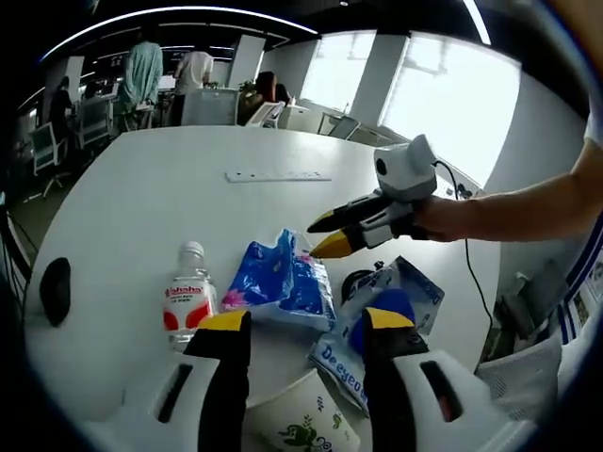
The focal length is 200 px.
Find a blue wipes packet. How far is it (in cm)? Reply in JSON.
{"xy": [281, 284], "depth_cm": 18.9}
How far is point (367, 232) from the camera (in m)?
0.210
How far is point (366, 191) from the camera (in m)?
0.575
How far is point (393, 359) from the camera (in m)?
0.061
